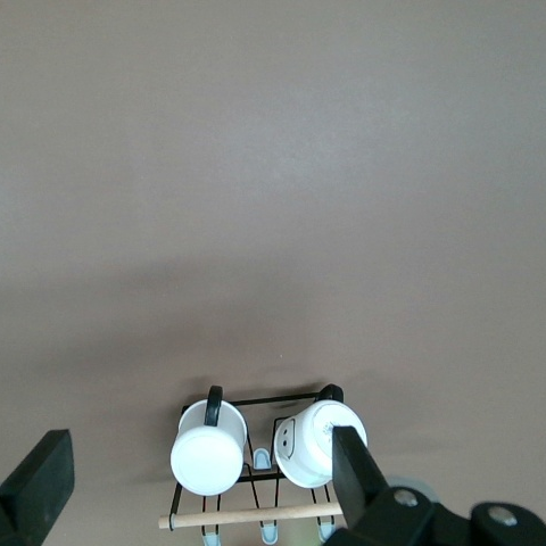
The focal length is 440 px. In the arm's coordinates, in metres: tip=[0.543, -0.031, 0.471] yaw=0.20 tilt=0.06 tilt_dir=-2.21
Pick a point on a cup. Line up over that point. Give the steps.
Cup: at (208, 448)
Spot straight below the gripper: (236, 265)
Gap right in the image ≈ -0.031 m
Gap up in the image ≈ -0.207 m
Image right, in the arm's axes = (cos(yaw), sin(yaw)) = (cos(0.20), sin(0.20)) = (0.980, 0.199)
Image up, in the arm's axes = (-sin(yaw), cos(yaw)) = (-0.199, 0.980)
Move = gap right × image right + gap up × image up = -0.031 × (0.980, 0.199) + (-0.207) × (-0.199, 0.980) = (0.011, -0.209) m
Target = tip + move = (0.543, -0.031) + (0.011, -0.209) = (0.554, -0.240) m
Distance to move = √(0.011² + (-0.209)²) = 0.209 m
Already lined up (within 0.02 m)? 0.209 ≥ 0.02, so no
